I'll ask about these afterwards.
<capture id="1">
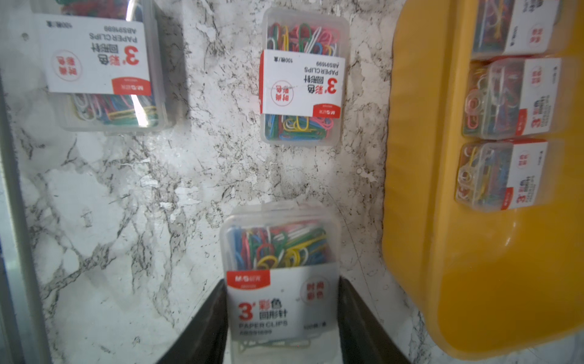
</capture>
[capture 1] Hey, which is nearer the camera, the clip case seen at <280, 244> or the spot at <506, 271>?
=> clip case seen at <280, 244>
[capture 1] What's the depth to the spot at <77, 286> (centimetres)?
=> 14.8
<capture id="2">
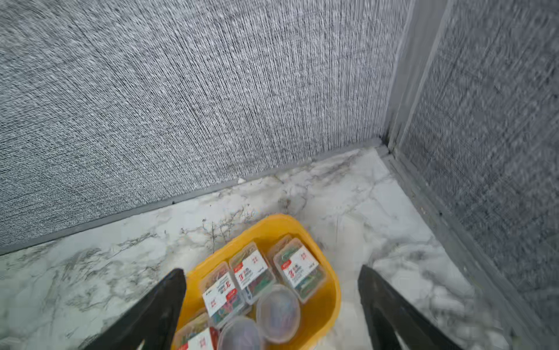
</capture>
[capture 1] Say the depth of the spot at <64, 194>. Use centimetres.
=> 13.5
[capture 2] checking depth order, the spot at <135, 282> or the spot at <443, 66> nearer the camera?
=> spot at <443, 66>
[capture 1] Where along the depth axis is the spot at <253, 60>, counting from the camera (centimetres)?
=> 13.8
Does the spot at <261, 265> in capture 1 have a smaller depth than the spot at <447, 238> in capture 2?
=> yes
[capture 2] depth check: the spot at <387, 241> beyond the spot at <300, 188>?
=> no
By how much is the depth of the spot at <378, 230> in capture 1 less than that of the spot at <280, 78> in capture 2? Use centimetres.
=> 17.9
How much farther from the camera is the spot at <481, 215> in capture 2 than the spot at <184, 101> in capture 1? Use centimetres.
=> 18.1
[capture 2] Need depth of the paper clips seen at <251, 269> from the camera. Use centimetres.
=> 30.4
